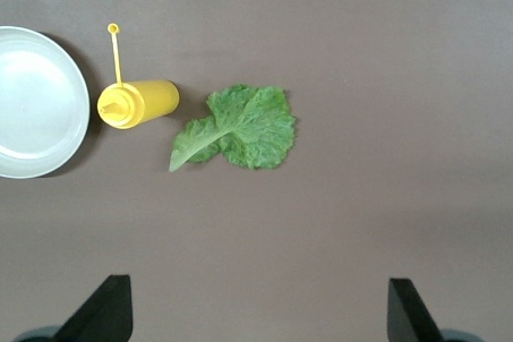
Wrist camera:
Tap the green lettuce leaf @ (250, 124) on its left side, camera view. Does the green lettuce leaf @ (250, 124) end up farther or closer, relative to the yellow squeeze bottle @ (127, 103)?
farther
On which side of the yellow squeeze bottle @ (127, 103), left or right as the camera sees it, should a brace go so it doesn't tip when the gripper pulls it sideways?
right
